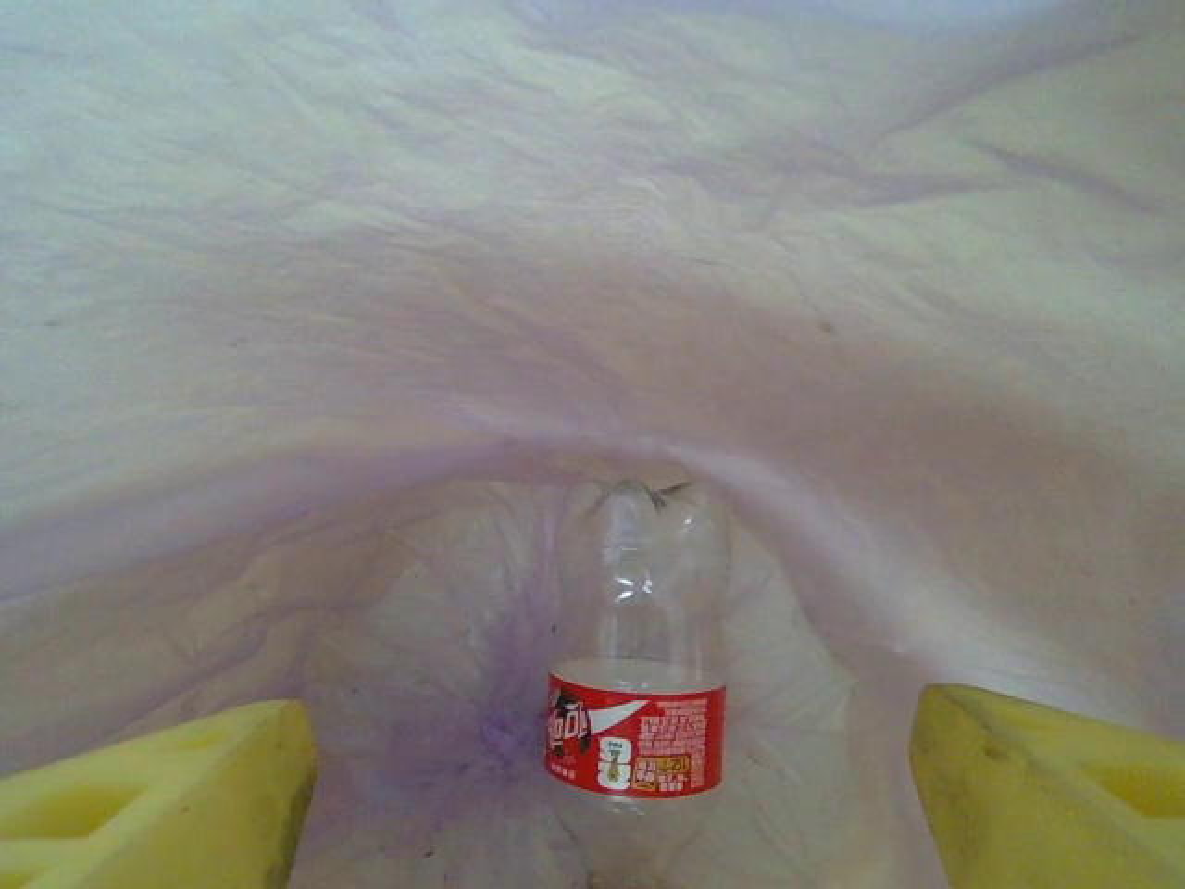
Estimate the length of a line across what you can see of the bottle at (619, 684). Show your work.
Physical size ≈ 5.5 cm
Edge pixels: (551, 682), (723, 688)
Size in pixels = √((723 − 551)² + (688 − 682)²) = 172 px
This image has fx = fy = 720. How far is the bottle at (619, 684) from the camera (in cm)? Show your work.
Distance = focal length × physical size ÷ size in pixels = 720 × 5.5 ÷ 172 = 23.0 cm
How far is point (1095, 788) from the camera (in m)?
0.064
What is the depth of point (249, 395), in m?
0.137
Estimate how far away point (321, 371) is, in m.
0.140
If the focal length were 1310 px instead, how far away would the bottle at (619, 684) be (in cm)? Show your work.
Distance = focal length × physical size ÷ size in pixels = 1310 × 5.5 ÷ 172 = 41.9 cm
